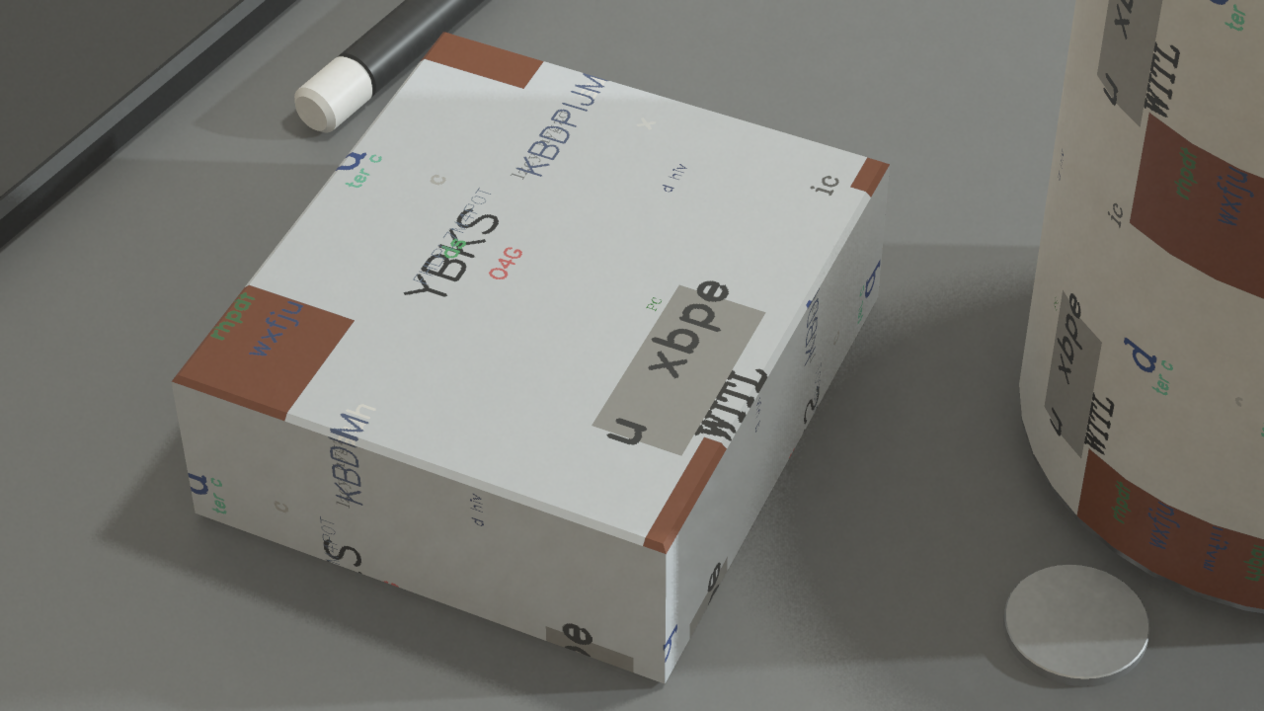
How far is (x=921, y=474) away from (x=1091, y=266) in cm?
5.1

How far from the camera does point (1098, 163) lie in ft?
1.094

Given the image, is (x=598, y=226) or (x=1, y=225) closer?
(x=598, y=226)

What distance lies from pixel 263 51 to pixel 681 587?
5.57 inches

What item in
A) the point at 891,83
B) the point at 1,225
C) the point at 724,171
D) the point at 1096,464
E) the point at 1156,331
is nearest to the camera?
the point at 1156,331

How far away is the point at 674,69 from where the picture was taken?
1.452ft

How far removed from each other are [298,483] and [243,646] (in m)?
0.023

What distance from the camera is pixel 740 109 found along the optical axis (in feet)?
1.430

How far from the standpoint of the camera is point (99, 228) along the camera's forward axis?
417 millimetres

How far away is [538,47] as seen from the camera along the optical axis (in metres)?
0.446

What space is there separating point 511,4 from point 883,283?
0.088 m

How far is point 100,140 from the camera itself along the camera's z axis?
422 mm

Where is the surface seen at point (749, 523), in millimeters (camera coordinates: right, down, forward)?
(16, 23, 373)

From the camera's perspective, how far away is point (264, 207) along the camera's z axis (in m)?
0.420

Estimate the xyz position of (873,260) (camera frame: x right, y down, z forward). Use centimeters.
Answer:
(3.5, -1.4, 39.5)

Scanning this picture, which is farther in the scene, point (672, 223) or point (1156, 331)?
point (672, 223)

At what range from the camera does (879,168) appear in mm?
385

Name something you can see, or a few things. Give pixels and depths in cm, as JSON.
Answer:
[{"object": "coin", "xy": [1076, 625], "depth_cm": 36.2}]
